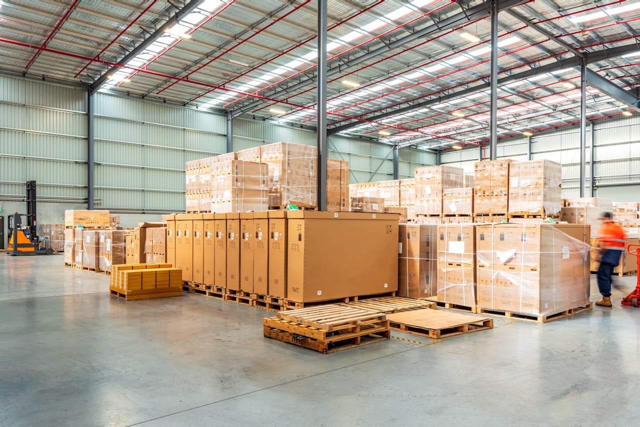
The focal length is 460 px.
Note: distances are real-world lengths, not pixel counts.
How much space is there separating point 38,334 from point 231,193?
3.57 metres

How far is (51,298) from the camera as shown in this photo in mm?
8008

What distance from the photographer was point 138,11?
1312 cm

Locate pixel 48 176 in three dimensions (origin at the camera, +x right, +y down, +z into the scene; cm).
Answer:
(-1126, -154, 1906)

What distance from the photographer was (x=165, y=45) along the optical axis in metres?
15.2

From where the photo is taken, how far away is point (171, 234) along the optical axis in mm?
9656

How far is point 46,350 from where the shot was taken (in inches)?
184

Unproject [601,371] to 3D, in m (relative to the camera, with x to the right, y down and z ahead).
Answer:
(2.49, 1.40, 4.08)

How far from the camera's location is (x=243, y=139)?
77.7 feet

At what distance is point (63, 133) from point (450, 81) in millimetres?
16080

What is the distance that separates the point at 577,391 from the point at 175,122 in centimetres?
2122

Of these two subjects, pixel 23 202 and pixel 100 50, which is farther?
pixel 23 202

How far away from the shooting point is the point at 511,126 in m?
25.3

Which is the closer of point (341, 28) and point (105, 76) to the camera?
point (341, 28)

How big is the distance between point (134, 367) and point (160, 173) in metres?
18.9

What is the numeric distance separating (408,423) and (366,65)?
1517 cm

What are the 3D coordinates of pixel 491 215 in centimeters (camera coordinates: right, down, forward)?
(360, 4, 966)

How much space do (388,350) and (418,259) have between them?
120 inches

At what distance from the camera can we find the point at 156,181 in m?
21.6

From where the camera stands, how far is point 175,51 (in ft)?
52.0

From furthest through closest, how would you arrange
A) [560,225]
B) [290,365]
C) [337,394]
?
[560,225]
[290,365]
[337,394]

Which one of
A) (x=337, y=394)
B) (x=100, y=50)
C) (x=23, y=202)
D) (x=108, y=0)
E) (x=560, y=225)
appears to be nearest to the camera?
(x=337, y=394)
